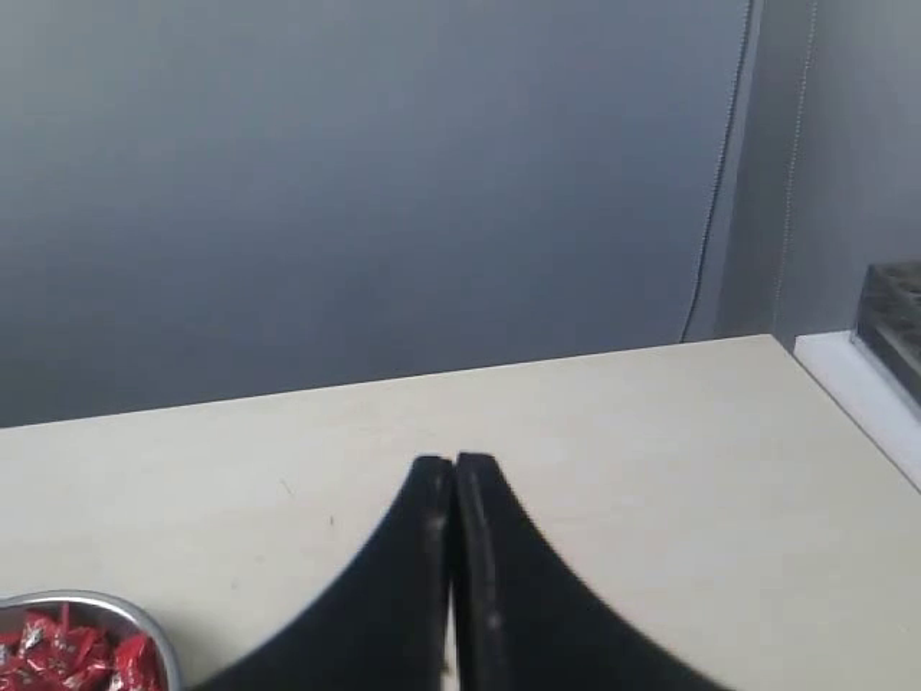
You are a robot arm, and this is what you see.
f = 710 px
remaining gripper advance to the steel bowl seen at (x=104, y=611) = 26.8cm
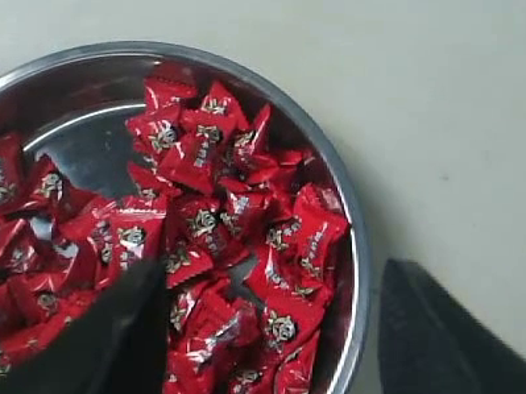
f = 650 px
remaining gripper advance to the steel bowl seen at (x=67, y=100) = 23.2cm
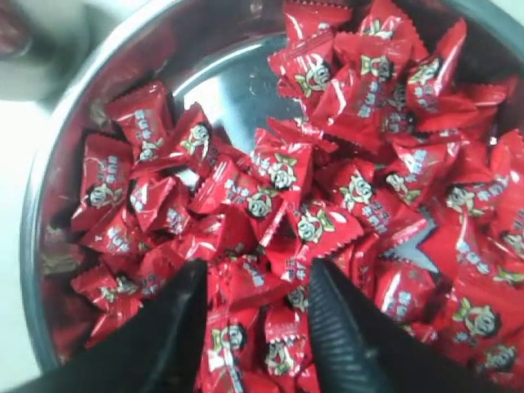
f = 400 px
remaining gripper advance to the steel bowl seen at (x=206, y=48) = 10.4cm
